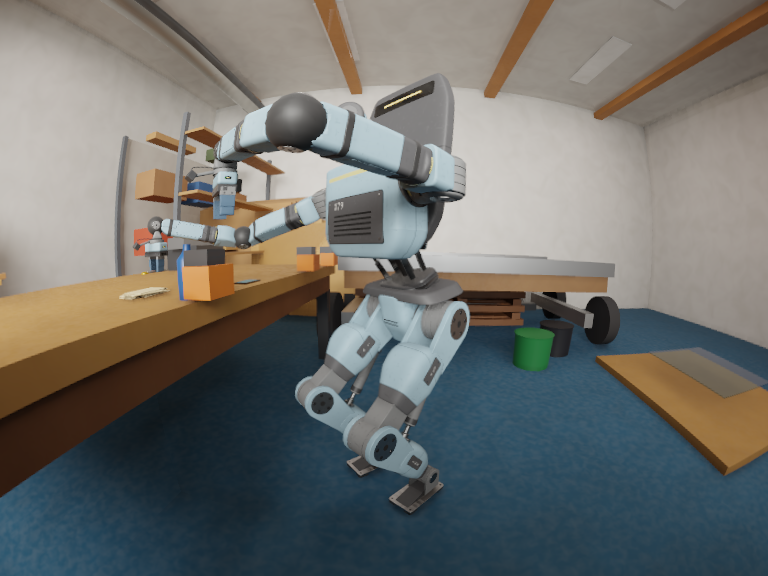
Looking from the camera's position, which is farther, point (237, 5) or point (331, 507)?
point (237, 5)

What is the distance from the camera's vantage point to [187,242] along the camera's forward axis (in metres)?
2.014

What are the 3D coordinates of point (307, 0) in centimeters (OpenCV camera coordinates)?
(-88.6, -332.9, 226.2)

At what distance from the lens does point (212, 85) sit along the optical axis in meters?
3.839

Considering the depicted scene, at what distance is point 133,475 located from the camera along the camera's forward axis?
0.875m

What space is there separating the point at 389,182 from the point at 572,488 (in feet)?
4.791

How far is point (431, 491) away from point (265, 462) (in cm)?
79.7

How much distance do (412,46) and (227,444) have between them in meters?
4.913

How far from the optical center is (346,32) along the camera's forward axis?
2.970 m

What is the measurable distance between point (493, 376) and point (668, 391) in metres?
1.510

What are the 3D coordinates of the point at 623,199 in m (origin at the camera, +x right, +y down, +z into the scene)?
(4.773, -1.764, 4.475)

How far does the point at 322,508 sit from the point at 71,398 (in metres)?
0.994

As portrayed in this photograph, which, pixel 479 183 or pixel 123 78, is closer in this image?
pixel 123 78

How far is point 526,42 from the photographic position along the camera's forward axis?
8.753ft

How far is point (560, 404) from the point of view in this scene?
171.6cm

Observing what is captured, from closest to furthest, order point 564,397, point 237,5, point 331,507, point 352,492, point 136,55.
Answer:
point 331,507 → point 352,492 → point 564,397 → point 237,5 → point 136,55

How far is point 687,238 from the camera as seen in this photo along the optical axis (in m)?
3.461

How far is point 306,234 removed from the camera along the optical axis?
4013mm

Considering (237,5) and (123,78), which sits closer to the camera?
(237,5)

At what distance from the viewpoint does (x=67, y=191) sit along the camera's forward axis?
6.483 ft

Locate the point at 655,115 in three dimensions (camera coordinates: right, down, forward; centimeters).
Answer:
(542.1, -344.4, 351.4)

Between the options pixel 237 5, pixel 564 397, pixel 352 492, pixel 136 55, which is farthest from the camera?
pixel 136 55

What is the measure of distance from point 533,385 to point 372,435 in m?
1.789
